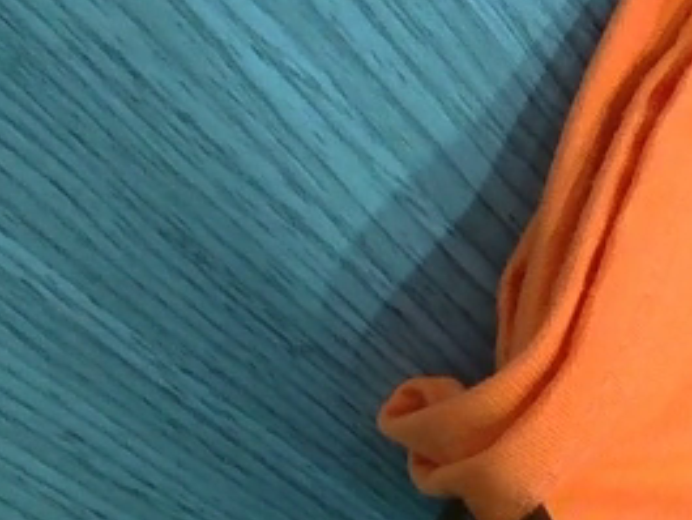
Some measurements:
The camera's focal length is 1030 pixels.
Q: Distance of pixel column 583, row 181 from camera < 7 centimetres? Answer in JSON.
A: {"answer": false}
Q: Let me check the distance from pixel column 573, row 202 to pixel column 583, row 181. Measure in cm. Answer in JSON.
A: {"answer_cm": 0.3}
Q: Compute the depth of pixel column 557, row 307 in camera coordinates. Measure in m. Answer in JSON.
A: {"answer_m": 0.136}
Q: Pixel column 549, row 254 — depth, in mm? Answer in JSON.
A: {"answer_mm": 138}
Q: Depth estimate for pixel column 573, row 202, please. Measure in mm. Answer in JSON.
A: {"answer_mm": 139}
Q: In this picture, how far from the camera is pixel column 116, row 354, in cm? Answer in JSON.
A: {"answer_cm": 12.6}
